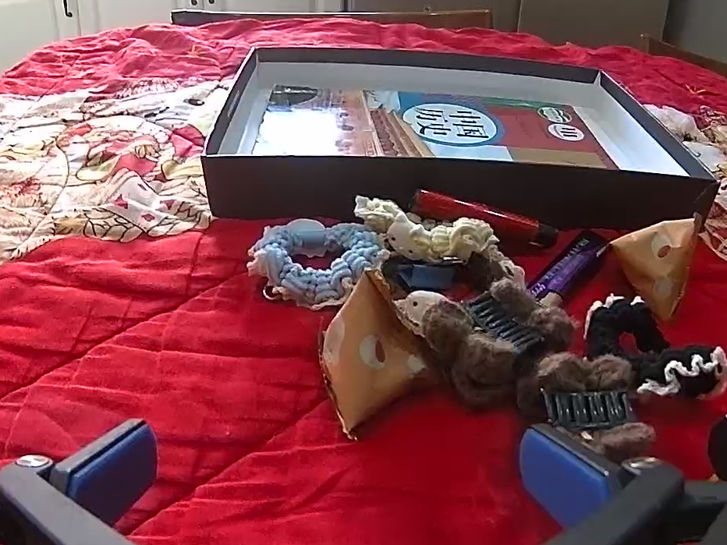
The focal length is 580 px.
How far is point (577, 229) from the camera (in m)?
0.332
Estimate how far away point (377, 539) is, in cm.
17.7
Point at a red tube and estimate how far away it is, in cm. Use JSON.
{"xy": [430, 204], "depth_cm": 30.0}
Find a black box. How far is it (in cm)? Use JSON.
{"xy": [257, 186], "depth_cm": 31.6}
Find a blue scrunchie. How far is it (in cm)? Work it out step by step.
Pixel: (313, 288)
Opposite edges: (249, 259), (371, 268)
Apparent size = √((371 - 249)² + (268 - 259)²) = 122 px
Real size ≈ 5.7 cm
Depth = focal length × real size / apparent size = 580 × 5.7 / 122 = 27.1 cm
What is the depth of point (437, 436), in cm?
21.2
